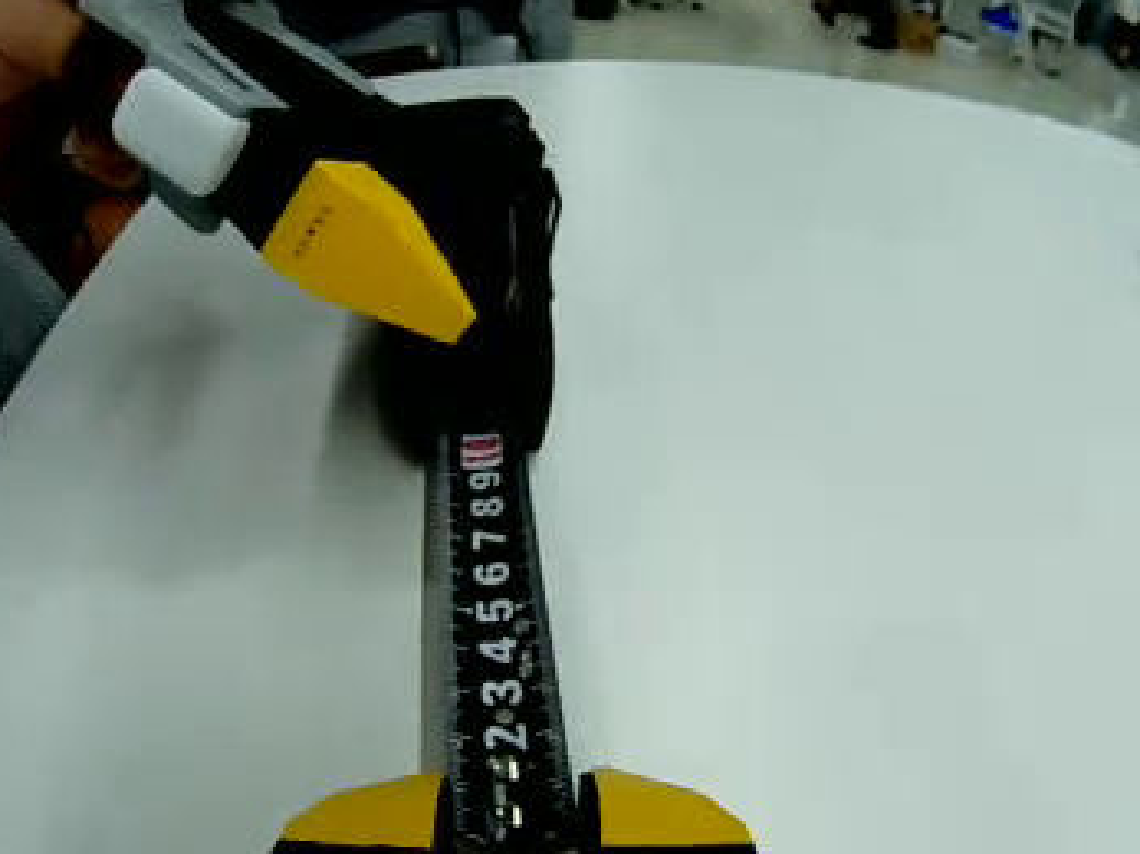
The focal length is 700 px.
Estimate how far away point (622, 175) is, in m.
0.313
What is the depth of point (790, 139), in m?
0.353
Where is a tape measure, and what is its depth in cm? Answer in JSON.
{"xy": [484, 592], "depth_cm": 13.9}
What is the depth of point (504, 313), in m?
0.178
